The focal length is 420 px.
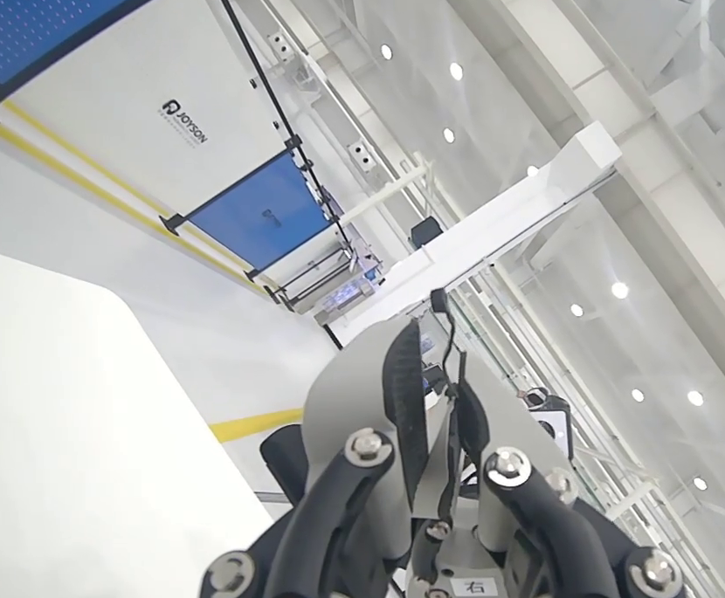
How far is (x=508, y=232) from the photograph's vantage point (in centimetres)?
361.4

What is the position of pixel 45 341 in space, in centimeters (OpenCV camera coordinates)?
(-28.5, 4.0, 42.0)

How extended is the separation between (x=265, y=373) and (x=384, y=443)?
3.263 metres

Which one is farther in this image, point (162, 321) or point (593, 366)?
point (593, 366)

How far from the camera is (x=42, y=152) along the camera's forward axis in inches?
91.25

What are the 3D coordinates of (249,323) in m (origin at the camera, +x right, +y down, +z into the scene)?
(-0.933, 0.213, 3.713)

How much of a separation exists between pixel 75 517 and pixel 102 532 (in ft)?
0.074

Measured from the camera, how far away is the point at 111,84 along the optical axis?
235.1cm

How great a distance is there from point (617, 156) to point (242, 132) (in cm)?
269.9

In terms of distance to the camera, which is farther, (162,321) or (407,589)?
(162,321)

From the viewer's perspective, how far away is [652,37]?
9.408 feet

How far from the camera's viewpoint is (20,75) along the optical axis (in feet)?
6.674

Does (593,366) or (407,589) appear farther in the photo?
(593,366)

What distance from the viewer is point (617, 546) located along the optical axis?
0.066 metres

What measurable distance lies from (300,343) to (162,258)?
2129mm

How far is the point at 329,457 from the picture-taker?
94 mm

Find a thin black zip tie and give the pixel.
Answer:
(445, 349)

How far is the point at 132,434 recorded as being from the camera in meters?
0.430
